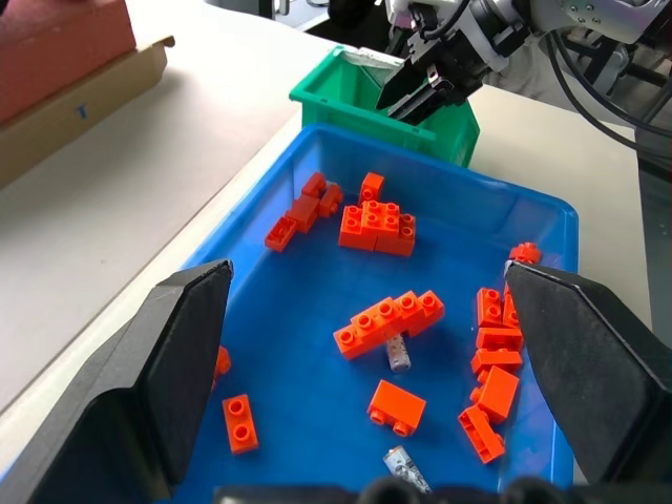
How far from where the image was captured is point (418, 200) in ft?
1.162

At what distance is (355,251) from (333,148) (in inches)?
3.65

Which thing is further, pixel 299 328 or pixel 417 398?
pixel 299 328

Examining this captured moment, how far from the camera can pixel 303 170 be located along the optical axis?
351 mm

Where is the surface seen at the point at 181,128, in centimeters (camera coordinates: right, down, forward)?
(-16.5, -13.2, 43.9)

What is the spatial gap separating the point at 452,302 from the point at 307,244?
121mm

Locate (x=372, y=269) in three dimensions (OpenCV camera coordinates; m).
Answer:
(0.028, 0.013, 0.325)

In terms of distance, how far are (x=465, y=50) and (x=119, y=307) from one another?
1.034 ft

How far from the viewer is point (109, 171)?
38.4 cm

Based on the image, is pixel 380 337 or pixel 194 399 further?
pixel 380 337

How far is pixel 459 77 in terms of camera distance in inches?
12.85

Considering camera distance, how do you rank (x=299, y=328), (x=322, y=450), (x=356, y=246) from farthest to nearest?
(x=356, y=246) > (x=299, y=328) > (x=322, y=450)

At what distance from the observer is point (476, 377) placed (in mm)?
272

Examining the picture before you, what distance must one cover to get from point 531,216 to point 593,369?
11.28 inches

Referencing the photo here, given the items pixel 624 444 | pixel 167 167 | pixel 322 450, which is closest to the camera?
pixel 624 444

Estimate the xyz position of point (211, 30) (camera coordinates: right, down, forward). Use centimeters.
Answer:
(-18.0, -32.2, 59.7)

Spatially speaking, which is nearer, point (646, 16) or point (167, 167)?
point (646, 16)

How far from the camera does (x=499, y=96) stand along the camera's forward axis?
551 mm

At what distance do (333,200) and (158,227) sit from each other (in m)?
0.148

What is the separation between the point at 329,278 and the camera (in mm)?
316

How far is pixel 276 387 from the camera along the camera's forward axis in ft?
0.849

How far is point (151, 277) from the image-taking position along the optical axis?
0.309 m

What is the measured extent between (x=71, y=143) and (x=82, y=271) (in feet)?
0.561
